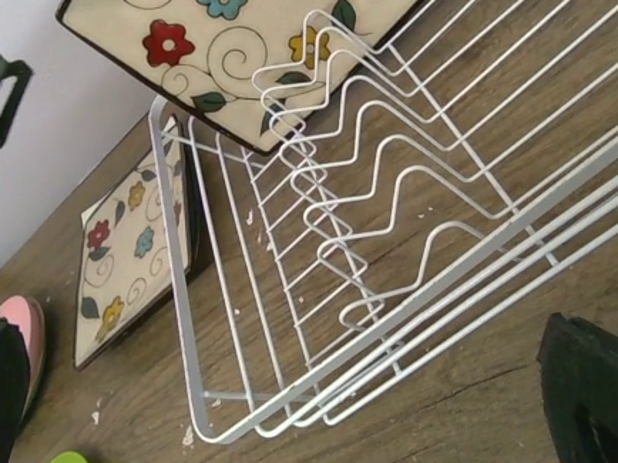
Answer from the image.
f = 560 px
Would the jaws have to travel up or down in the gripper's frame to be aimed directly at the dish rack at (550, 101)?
Move down.
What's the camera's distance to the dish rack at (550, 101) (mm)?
About 347 millimetres.
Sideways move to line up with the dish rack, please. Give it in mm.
Estimate: 169 millimetres to the right.
